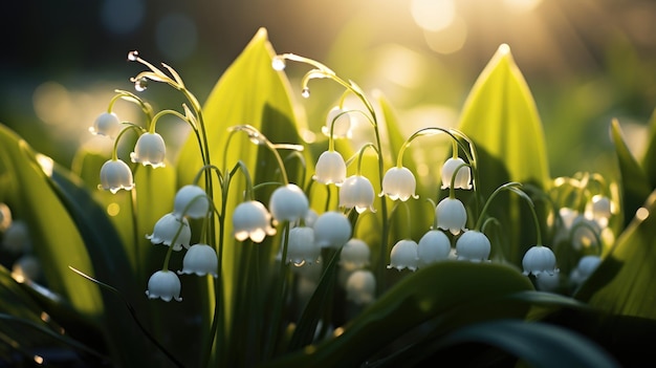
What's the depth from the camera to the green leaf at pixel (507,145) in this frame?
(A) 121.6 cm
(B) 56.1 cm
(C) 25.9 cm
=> C
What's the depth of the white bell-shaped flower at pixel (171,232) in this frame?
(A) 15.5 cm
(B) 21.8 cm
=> B
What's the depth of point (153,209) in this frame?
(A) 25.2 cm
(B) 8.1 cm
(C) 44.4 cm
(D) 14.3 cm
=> A
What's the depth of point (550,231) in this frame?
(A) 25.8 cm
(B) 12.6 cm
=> A
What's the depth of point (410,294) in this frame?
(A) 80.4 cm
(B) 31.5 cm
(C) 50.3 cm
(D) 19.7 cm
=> D
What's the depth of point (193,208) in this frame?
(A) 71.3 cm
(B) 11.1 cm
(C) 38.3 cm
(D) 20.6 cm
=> D
